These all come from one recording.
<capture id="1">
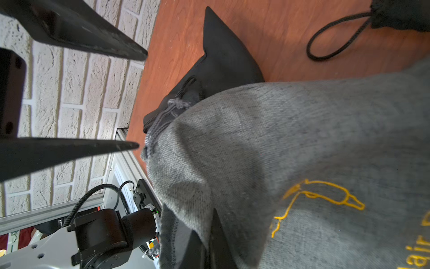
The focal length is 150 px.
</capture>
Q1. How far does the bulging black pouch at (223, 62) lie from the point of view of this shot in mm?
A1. Around 229 mm.

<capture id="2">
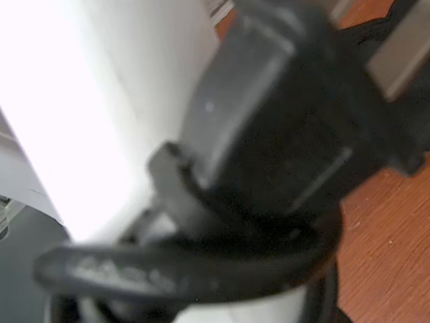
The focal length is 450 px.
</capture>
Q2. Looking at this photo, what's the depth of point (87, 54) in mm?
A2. Around 53 mm.

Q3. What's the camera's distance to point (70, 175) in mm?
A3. Around 60 mm.

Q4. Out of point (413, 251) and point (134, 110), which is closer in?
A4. Point (134, 110).

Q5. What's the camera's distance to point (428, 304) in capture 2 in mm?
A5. Around 368 mm.

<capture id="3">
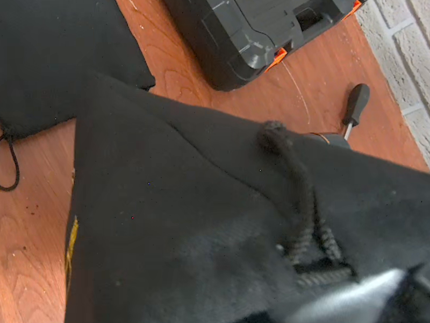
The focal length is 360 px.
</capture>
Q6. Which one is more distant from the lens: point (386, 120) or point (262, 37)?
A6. Point (386, 120).

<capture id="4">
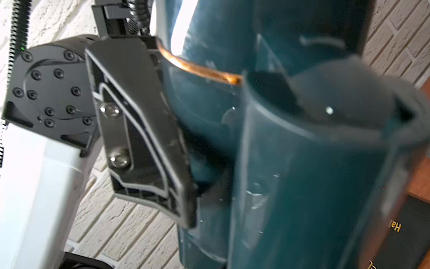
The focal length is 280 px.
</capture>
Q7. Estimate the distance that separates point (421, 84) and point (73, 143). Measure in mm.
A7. Around 741 mm.

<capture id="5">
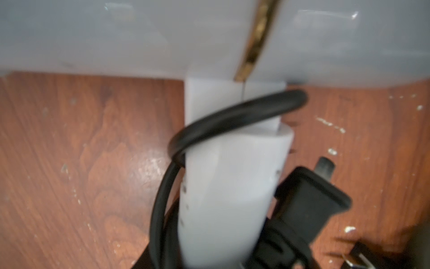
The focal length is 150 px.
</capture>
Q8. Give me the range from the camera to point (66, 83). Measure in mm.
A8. Around 75 mm.

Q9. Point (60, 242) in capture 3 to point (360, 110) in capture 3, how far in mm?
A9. Around 537 mm.

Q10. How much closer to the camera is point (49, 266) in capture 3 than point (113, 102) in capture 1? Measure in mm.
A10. 147 mm.

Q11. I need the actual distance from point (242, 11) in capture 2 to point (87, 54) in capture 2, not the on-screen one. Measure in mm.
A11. Around 18 mm.

